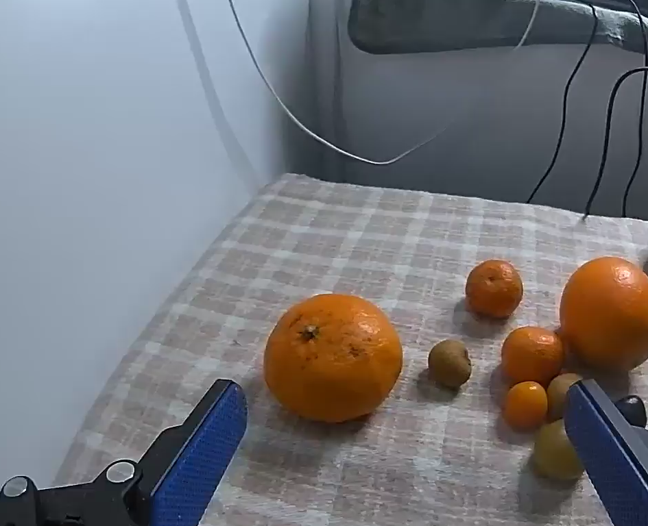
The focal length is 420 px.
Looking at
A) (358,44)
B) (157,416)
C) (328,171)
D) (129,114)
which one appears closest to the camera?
(157,416)

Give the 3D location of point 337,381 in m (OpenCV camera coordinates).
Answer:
(0.005, 0.055, 0.191)

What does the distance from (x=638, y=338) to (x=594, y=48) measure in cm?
35.3

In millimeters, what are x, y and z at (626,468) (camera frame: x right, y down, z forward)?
(59, 42, 61)

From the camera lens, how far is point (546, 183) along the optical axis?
1.556ft

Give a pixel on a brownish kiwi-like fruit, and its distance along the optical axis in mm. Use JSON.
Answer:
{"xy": [449, 364], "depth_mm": 221}

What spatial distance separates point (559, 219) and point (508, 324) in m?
0.149

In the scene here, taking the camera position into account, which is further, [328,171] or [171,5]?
[328,171]

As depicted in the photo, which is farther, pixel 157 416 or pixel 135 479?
pixel 157 416

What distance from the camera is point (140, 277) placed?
0.941ft

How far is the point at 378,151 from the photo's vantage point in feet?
1.778

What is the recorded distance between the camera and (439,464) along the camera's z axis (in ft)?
0.614

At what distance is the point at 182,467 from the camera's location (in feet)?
0.257

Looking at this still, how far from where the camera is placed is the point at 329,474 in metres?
0.192

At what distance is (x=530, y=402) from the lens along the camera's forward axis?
190 mm

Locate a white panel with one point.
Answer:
(36, 86)

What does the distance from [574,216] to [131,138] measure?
378 mm

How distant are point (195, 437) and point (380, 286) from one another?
0.740ft

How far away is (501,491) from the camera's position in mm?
170
